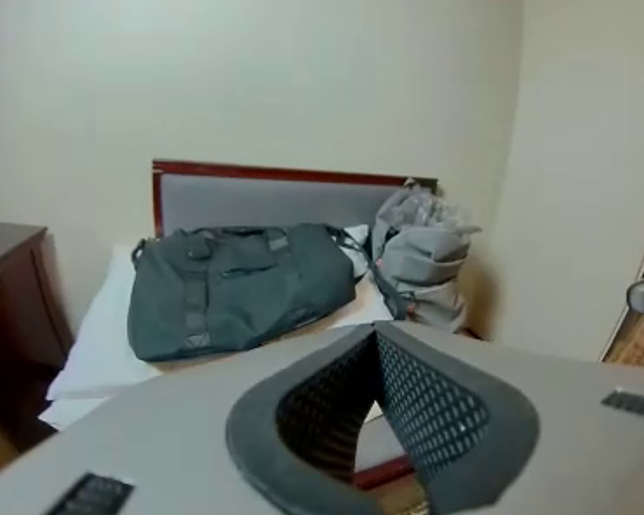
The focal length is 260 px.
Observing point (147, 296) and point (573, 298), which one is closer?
point (147, 296)

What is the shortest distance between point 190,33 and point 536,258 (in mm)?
1476

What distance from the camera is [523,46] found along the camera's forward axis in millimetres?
722

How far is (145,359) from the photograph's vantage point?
43.7 cm

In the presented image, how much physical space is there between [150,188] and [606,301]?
152.7cm

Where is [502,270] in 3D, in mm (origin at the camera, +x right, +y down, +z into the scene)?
(849, 99, 1101)

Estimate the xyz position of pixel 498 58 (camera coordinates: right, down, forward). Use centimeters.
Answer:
(72.4, -80.7, 73.0)

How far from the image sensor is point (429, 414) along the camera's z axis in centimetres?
7.5

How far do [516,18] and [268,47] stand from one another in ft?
3.67

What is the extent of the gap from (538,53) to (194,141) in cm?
139.8

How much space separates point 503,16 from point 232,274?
140.8 cm

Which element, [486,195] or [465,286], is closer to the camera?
[486,195]

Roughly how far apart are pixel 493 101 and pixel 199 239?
118.2 cm

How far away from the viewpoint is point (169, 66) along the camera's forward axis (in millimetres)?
549

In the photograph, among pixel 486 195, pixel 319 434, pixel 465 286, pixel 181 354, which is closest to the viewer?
pixel 319 434

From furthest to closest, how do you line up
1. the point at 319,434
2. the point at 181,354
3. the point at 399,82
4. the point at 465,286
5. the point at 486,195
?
the point at 465,286, the point at 486,195, the point at 399,82, the point at 181,354, the point at 319,434

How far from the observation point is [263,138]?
27.10 inches

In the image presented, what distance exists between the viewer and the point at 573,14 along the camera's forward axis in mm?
457

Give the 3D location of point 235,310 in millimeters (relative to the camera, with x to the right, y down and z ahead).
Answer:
(-165, 104, 518)

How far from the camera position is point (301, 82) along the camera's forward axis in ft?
2.11

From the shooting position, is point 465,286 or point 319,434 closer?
point 319,434

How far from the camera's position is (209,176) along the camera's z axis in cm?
68.0

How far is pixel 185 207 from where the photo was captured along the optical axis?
69.1 centimetres
